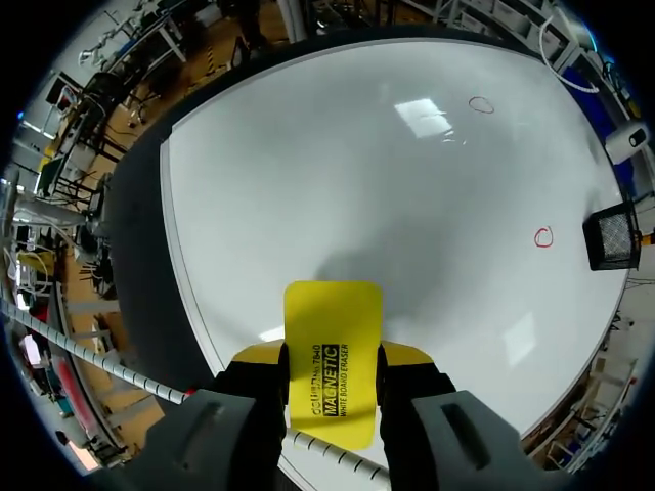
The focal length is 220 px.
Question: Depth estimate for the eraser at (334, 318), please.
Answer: 97 mm.

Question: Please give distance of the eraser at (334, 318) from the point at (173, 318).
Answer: 181 mm.

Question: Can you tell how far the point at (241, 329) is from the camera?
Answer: 160 mm.

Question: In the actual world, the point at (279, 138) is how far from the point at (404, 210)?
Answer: 128 mm.

